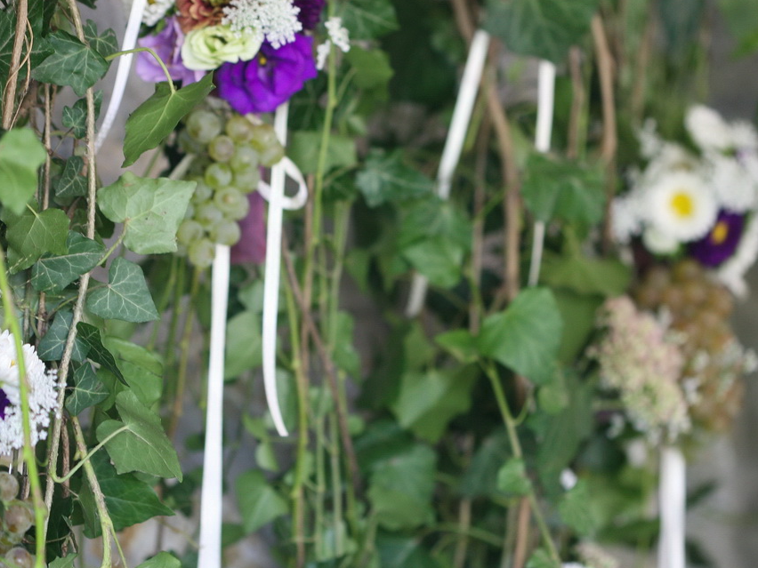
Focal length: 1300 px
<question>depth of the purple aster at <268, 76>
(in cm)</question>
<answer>73.3</answer>
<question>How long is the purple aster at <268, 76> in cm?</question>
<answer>5.8</answer>
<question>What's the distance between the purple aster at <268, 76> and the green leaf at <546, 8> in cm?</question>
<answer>23.6</answer>
